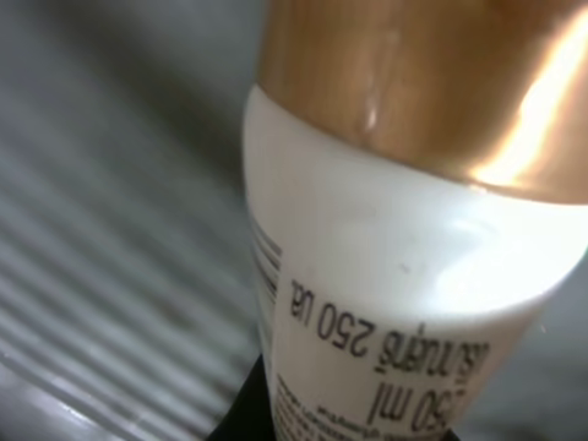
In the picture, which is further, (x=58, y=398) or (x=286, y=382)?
(x=58, y=398)

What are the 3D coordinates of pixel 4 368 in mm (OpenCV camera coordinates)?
(-104, 53, 151)

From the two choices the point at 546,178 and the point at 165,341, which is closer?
the point at 546,178

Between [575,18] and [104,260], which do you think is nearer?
[575,18]

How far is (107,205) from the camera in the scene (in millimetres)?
111

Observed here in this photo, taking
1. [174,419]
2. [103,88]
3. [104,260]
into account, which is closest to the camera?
[103,88]

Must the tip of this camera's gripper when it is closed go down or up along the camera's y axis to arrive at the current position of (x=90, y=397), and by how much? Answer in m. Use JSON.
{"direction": "down", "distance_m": 0.030}

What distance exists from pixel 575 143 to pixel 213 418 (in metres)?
0.139

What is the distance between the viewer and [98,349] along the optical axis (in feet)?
0.450

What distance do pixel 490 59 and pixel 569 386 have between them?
3.97 inches

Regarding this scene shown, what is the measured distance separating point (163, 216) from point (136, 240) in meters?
0.012

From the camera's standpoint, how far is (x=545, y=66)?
2.87 inches

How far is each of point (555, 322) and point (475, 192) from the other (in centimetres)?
5.1

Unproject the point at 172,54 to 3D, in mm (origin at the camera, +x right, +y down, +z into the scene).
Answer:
(-27, -37, 90)

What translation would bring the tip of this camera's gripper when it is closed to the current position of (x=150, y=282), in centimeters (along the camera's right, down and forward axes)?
(-4.9, -1.6, 2.5)

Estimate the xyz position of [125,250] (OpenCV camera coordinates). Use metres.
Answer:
(-0.047, 0.009, 0.117)

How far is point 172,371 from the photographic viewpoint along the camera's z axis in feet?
0.446

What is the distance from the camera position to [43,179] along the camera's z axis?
0.367 ft

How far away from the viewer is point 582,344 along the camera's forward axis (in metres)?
0.105

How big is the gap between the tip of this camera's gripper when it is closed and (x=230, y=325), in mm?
37

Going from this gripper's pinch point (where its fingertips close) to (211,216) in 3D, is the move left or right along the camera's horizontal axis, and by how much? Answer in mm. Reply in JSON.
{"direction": "left", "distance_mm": 29}

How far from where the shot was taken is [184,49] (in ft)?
0.294

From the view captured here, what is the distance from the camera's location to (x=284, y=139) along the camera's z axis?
0.089 meters

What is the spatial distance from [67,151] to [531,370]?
0.143m

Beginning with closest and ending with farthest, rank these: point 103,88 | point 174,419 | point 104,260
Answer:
1. point 103,88
2. point 104,260
3. point 174,419

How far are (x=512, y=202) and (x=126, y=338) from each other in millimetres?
120

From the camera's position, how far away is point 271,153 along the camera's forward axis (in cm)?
9.0
